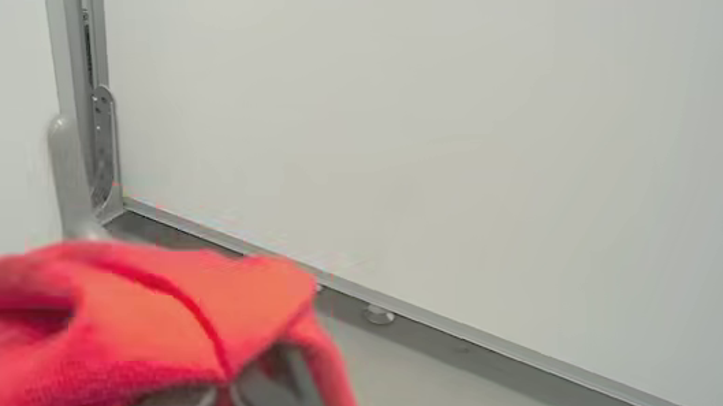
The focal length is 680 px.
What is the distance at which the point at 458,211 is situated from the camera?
72.3 cm

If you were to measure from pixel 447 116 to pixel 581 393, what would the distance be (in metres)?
0.37

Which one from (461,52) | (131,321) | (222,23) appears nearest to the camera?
(131,321)

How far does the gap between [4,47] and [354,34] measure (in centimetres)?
35.2

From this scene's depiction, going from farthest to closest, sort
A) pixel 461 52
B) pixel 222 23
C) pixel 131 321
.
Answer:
pixel 222 23
pixel 461 52
pixel 131 321

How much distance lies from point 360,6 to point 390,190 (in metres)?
0.19

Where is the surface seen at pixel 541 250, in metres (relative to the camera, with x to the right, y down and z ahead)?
(0.169, 0.048, 0.709)

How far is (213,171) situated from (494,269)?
0.34 meters

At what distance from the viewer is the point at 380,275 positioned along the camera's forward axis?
79.7 centimetres

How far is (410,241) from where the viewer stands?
2.497ft

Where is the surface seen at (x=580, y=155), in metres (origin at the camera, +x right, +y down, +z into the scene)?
(0.187, -0.041, 0.656)

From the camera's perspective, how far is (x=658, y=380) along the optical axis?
28.33 inches

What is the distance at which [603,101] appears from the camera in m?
0.63

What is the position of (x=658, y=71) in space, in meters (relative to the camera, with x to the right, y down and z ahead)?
(0.229, -0.103, 0.605)

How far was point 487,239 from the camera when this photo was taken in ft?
2.38

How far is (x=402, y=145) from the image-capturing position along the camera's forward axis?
716 millimetres

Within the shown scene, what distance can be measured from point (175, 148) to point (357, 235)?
25.7 cm

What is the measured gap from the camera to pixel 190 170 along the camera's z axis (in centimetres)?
84.1

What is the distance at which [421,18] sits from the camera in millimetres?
654

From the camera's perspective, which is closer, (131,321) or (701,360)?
(131,321)

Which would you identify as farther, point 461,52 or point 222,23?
point 222,23

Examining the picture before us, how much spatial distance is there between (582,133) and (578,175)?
40 mm
